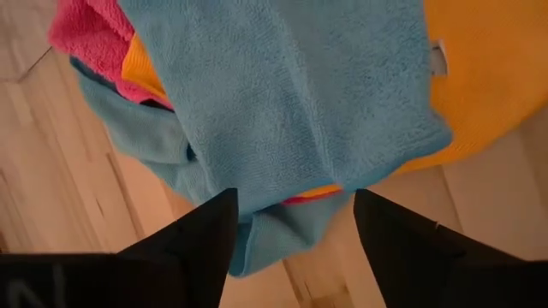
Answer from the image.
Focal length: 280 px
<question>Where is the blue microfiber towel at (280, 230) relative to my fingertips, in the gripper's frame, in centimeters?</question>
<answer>0.7 centimeters left, 6.2 centimeters down, 7.2 centimeters forward.</answer>
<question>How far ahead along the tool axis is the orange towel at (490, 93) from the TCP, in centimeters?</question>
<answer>6.4 centimeters.</answer>
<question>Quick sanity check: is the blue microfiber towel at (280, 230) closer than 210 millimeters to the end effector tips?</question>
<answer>Yes.</answer>
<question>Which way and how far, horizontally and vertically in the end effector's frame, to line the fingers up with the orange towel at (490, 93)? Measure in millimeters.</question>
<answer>112 millimeters right, 36 millimeters up.</answer>
